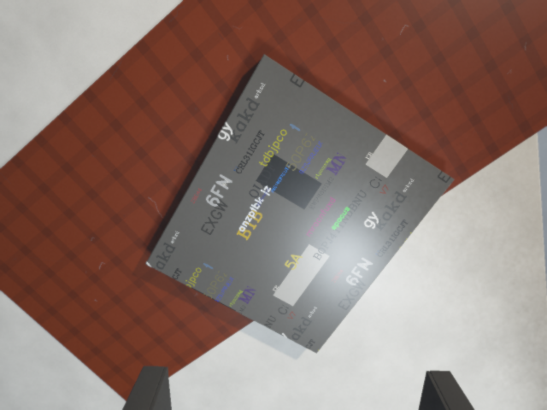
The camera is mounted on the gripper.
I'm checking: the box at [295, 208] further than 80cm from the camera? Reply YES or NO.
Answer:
NO
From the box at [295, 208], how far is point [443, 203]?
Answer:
Approximately 14.7cm.
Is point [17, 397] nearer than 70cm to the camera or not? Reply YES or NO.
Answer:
YES
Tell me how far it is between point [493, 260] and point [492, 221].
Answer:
They're about 4.3cm apart.
